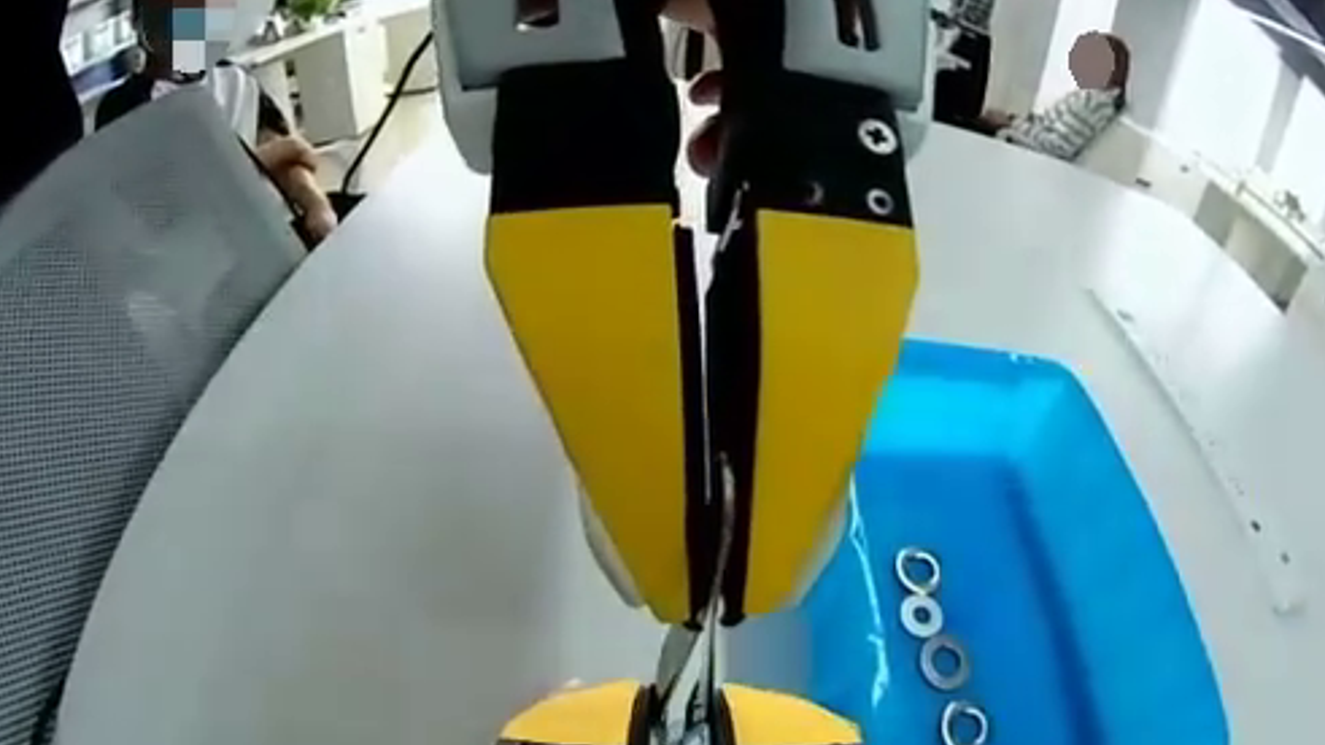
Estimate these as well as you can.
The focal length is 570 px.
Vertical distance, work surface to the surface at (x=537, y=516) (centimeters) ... 0.0
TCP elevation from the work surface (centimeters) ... 3.1
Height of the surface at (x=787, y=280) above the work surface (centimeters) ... 13.2
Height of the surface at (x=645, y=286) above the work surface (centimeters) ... 13.1
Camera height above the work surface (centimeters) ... 16.4
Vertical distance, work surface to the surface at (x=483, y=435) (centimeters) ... 0.0
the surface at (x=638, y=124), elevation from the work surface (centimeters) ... 14.5
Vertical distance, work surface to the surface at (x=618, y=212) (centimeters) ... 13.7
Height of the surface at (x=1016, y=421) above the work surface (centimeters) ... 2.4
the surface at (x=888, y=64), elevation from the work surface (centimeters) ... 15.4
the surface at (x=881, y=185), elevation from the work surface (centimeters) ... 14.1
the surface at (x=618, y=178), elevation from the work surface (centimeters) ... 14.0
